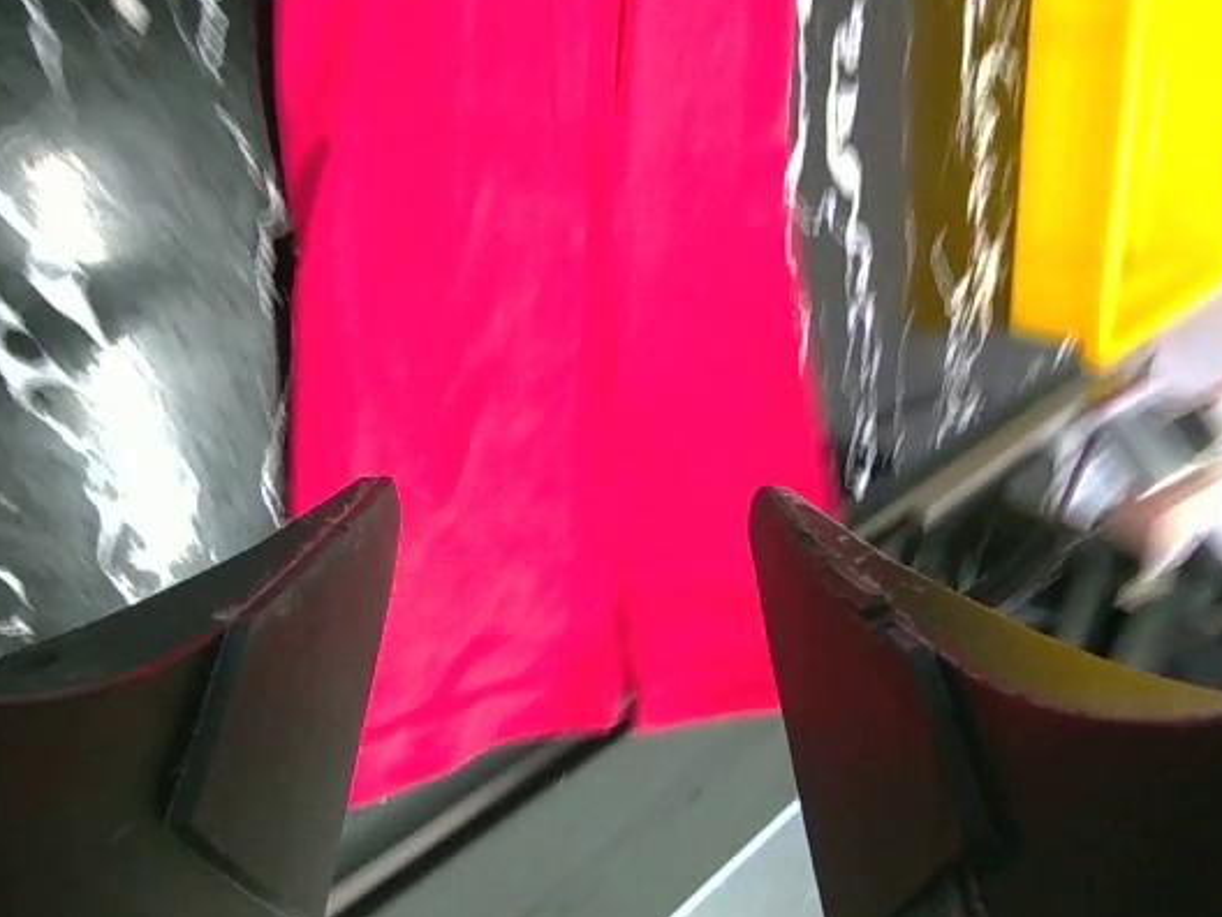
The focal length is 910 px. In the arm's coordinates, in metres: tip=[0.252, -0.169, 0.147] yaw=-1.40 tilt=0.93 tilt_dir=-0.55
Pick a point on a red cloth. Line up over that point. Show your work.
Red cloth: at (538, 15)
Spot straight below the gripper: (243, 367)
Gap right in the picture ≈ 0.099 m
Gap up in the picture ≈ 0.103 m
Picture right, in the arm's axes = (cos(yaw), sin(yaw)) = (cos(-1.40), sin(-1.40)) = (0.170, -0.985)
Picture up, in the arm's axes = (-sin(yaw), cos(yaw)) = (0.985, 0.170)
Move = gap right × picture right + gap up × picture up = 0.099 × (0.170, -0.985) + 0.103 × (0.985, 0.170) = (0.118, -0.080) m
New position = tip + move = (0.252, -0.169) + (0.118, -0.080) = (0.370, -0.249) m
Length of the move = √(0.118² + (-0.080)²) = 0.143 m
Lined up before moving (within 0.02 m)? 0.143 ≥ 0.02, so no
